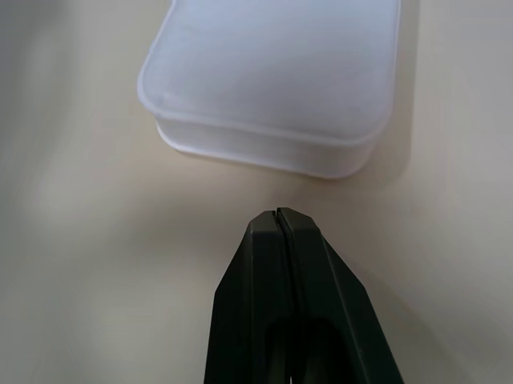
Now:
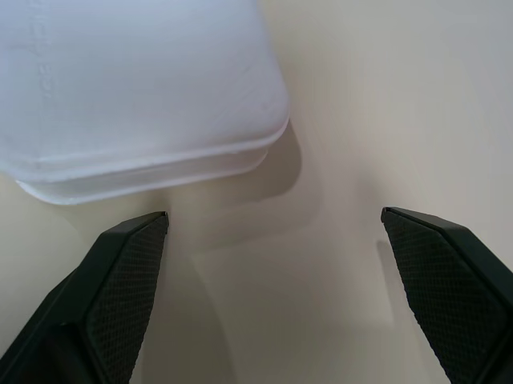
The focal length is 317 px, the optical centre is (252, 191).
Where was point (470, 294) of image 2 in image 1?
on the gripper
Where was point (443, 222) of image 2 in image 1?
on the gripper
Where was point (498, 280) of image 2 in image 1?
on the gripper
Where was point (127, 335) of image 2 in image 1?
on the gripper
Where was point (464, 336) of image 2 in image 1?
on the gripper
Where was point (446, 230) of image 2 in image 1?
on the gripper
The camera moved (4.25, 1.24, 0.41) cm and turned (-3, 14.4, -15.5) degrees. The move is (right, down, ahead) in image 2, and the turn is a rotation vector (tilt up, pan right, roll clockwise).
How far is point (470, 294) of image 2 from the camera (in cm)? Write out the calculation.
Same point in image 1: it moves with the camera, so can't triangulate
Estimated depth ≈ 6.2 cm
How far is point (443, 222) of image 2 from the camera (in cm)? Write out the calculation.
Same point in image 1: it moves with the camera, so can't triangulate
Estimated depth ≈ 7.7 cm
